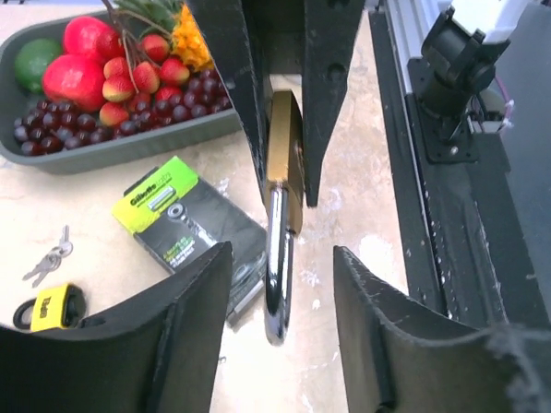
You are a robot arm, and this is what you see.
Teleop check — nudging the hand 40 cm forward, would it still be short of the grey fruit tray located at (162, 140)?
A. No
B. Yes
A
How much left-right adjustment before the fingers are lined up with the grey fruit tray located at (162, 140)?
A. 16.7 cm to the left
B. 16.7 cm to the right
A
